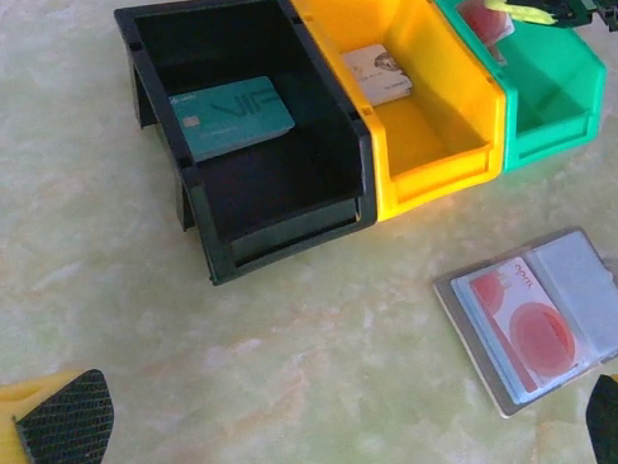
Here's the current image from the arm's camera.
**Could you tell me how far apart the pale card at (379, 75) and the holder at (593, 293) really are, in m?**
Around 0.253 meters.

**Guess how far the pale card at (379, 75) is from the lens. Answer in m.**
Around 0.430 meters.

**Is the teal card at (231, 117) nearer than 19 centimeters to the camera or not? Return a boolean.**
False

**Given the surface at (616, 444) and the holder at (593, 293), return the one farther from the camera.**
The holder at (593, 293).

